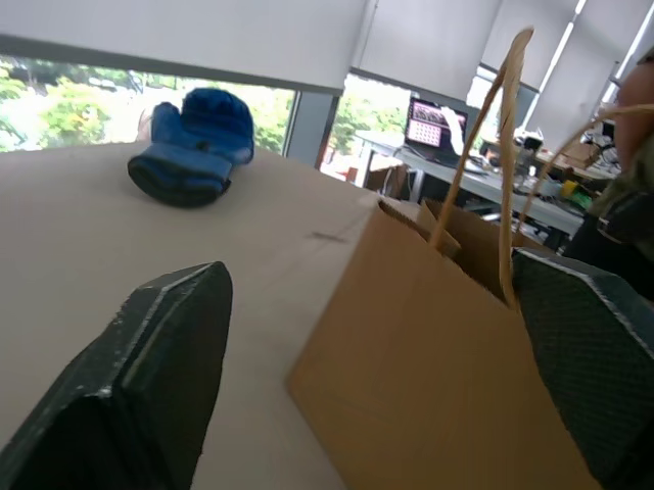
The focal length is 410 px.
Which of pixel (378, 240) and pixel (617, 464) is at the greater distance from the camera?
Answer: pixel (378, 240)
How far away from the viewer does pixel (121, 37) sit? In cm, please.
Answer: about 77.3 centimetres
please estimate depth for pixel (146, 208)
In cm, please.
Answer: about 46.4 centimetres
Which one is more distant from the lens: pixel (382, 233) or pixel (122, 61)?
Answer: pixel (122, 61)
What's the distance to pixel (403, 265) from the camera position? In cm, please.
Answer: about 19.7 centimetres
